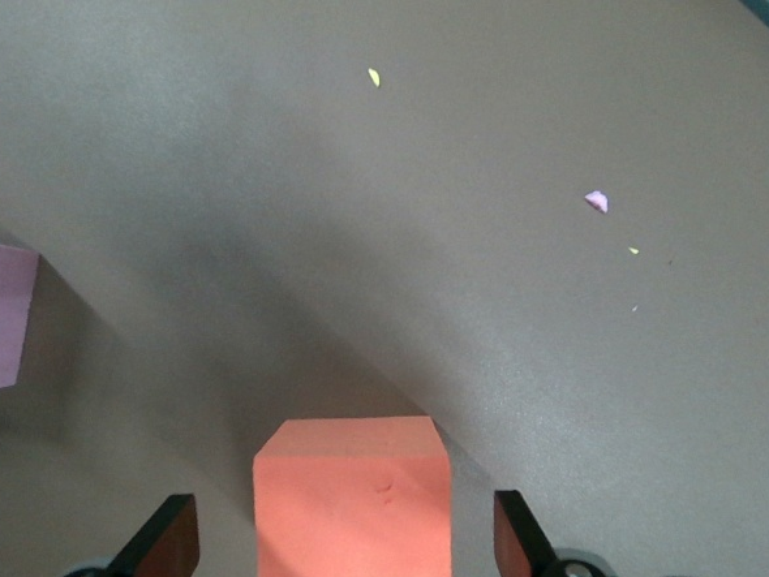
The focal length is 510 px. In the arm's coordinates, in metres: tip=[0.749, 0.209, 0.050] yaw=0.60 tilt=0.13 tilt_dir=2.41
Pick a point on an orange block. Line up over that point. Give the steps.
Orange block: at (352, 491)
Spot straight below the gripper: (346, 498)
Offset right in the image ≈ 0.003 m
Offset up in the image ≈ 0.004 m
Image right, in the arm's axes = (cos(yaw), sin(yaw)) = (cos(0.60), sin(0.60)) = (0.825, 0.565)
Image up, in the arm's axes = (-sin(yaw), cos(yaw)) = (-0.565, 0.825)
Move = offset right × image right + offset up × image up = 0.003 × (0.825, 0.565) + 0.004 × (-0.565, 0.825) = (0.000, 0.005) m
New position = tip + move = (0.749, 0.209) + (0.000, 0.005) = (0.749, 0.214) m
Distance to move = √(0.000² + 0.005²) = 0.005 m
Lined up before moving (within 0.02 m)? 0.005 < 0.02, so yes
